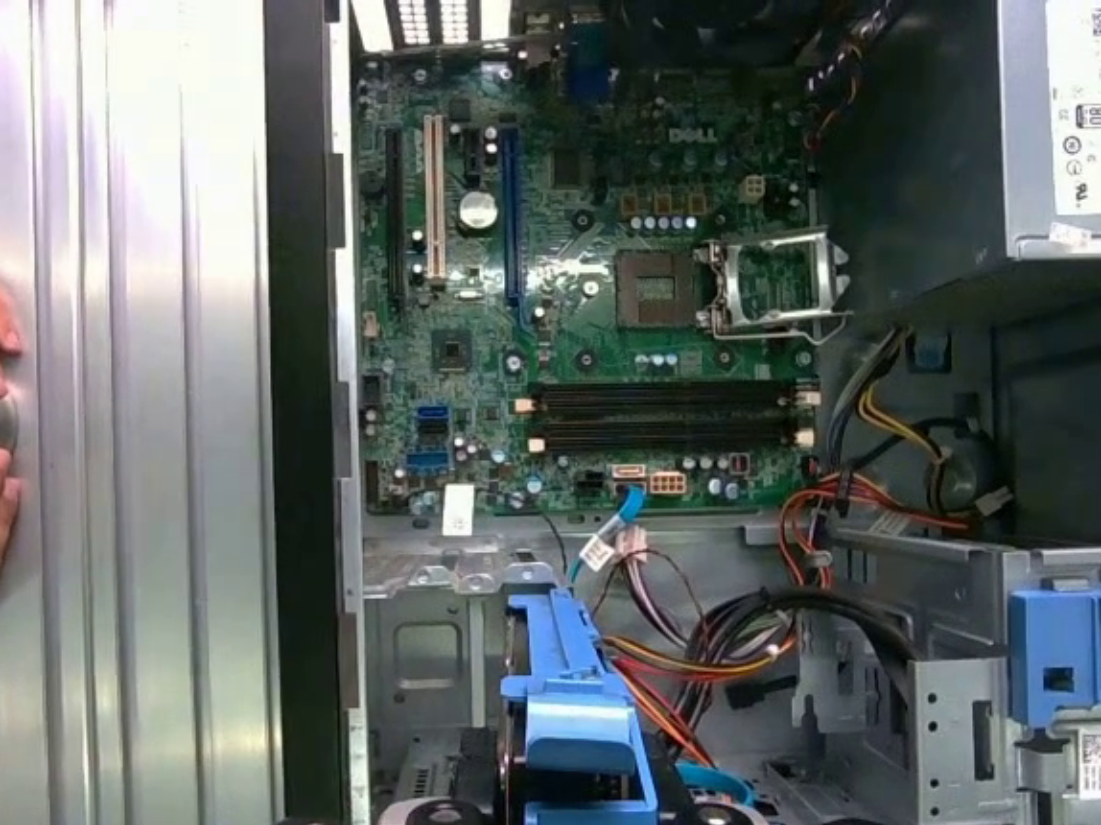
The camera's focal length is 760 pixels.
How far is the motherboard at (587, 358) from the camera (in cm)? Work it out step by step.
Real size: about 22.4 cm
Edges: (584, 89), (589, 509)
Apparent size = sqrt((589 - 584)^2 + (509 - 89)^2) = 420 px
Depth = focal length * real size / apparent size = 760 * 22.4 / 420 = 40.5 cm
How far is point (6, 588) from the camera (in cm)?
40.8
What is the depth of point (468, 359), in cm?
39.9
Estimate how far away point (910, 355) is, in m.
0.420
